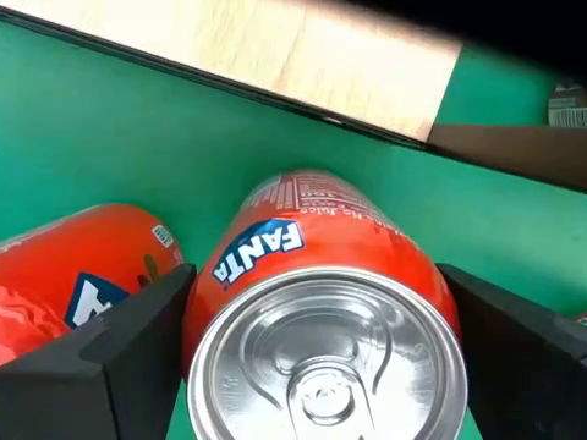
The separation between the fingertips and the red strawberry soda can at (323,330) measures 3.5 centimeters.
